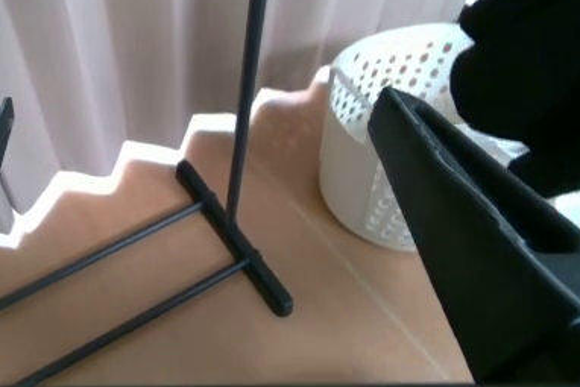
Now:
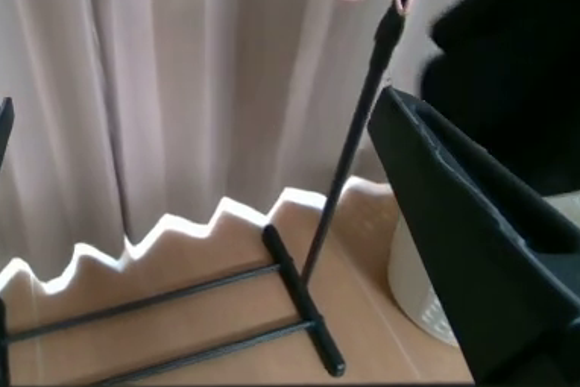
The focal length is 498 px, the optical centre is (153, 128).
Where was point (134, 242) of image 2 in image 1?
[23, 212]
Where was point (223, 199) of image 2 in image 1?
[125, 143]
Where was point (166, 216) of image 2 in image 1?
[59, 174]
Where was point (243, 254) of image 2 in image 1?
[157, 200]
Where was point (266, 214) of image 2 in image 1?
[178, 149]
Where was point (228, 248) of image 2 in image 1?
[139, 197]
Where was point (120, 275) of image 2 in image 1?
[16, 253]
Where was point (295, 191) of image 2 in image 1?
[204, 118]
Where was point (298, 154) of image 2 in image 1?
[197, 74]
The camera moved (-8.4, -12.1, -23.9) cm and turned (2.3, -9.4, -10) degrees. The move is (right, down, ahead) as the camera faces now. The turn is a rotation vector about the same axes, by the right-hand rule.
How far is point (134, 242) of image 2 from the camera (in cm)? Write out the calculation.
In image 1: (23, 212)
Lens distortion: small
With the camera's turn undone = (23, 212) rotated by (-2.3, 9.4, 10) degrees = (93, 213)
Parallax in x = 93 - 134 = -41 px
Pixels from centre = 93 - 153 = -60 px
Depth = (focal length * move right - pixels from centre * move ahead) / parallax = (498 * (-8.4) - (-60) * (-23.9)) / (-41) = (-4183.2 - 1434) / (-41) = -5617.2 / (-41) = 137.0 cm
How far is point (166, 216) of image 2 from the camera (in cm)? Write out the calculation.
In image 1: (59, 174)
Lens distortion: small
With the camera's turn undone = (59, 174) rotated by (-2.3, 9.4, 10) degrees = (133, 183)
Parallax in x = 133 - 166 = -33 px
Pixels from centre = 133 - 153 = -20 px
Depth = (focal length * move right - pixels from centre * move ahead) / parallax = (498 * (-8.4) - (-20) * (-23.9)) / (-33) = (-4183.2 - 478) / (-33) = -4661.2 / (-33) = 141.2 cm
